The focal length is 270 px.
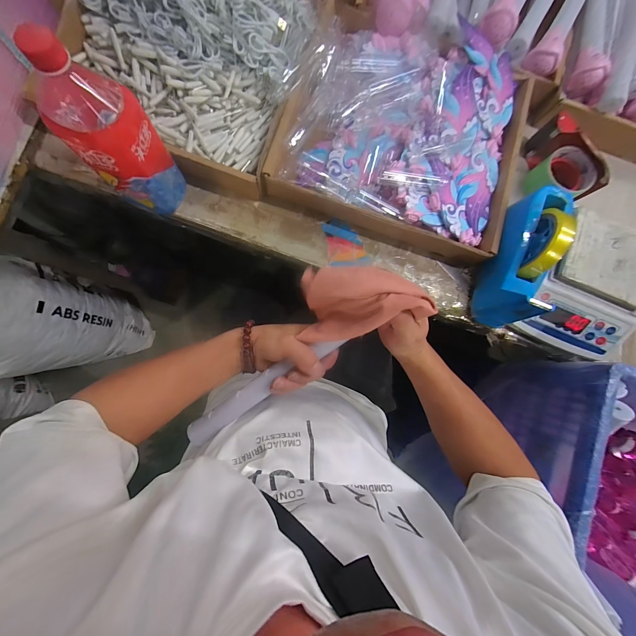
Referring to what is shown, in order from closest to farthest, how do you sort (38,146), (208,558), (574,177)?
(208,558) < (38,146) < (574,177)

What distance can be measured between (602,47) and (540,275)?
45.3 cm

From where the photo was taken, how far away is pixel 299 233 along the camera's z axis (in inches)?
17.87

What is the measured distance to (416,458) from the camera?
0.651 m

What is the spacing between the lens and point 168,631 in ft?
0.436

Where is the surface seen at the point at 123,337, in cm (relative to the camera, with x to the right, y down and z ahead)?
(-69.0, 7.1, 97.1)

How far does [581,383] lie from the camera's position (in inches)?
16.69

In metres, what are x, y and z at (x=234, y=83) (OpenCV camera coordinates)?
(-0.137, -0.381, 0.446)

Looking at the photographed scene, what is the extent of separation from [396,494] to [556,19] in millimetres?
820

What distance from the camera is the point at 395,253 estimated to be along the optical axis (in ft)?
1.540

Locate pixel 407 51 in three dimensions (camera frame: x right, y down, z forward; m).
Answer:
(0.147, -0.439, 0.451)

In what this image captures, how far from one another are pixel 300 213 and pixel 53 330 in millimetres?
720

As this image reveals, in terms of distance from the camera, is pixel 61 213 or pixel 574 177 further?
pixel 61 213

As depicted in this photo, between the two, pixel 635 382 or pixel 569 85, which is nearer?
pixel 635 382

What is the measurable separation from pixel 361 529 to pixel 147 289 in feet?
3.511

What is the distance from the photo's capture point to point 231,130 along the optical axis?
0.450 meters

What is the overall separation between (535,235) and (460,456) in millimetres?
332

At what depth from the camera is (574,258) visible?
0.419 m

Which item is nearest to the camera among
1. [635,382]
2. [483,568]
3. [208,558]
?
[208,558]

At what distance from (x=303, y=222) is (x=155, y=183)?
0.705 feet

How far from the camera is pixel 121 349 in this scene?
1002 mm

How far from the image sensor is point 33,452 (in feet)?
0.697

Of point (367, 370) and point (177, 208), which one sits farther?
point (367, 370)
